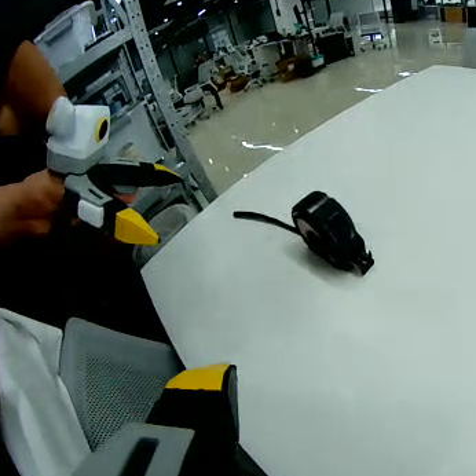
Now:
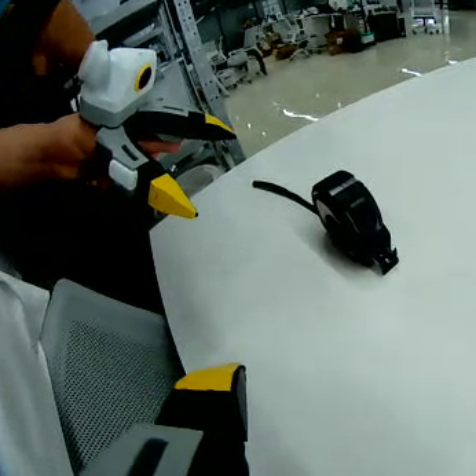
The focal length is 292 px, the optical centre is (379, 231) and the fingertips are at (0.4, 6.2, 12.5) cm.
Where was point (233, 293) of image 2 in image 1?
[230, 312]
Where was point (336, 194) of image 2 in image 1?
[314, 212]
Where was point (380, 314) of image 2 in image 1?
[361, 315]
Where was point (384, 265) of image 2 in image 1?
[363, 267]
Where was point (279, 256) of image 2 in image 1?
[268, 274]
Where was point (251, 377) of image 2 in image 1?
[242, 378]
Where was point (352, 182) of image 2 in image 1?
[326, 199]
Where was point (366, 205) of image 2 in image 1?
[340, 218]
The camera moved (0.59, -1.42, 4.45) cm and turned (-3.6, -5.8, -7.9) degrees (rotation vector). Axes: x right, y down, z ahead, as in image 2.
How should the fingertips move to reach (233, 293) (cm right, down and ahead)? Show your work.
Match in image 1: (230, 312)
Lens distortion: too large to triangulate
Depth by eye ~ 30.9 cm
Right of the camera ~ -17.3 cm
Down from the camera ~ 7.4 cm
Offset = (right, down, depth) - fingertips = (-17.3, 7.4, 30.9) - (0.4, 6.2, 12.5) = (-17.7, 1.2, 18.4) cm
Between the fingers? no
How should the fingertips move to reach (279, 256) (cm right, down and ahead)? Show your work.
Match in image 1: (268, 274)
Lens distortion: too large to triangulate
Depth by eye ~ 34.0 cm
Right of the camera ~ -12.1 cm
Down from the camera ~ 3.1 cm
Offset = (right, down, depth) - fingertips = (-12.1, 3.1, 34.0) - (0.4, 6.2, 12.5) = (-12.5, -3.1, 21.5) cm
Between the fingers? no
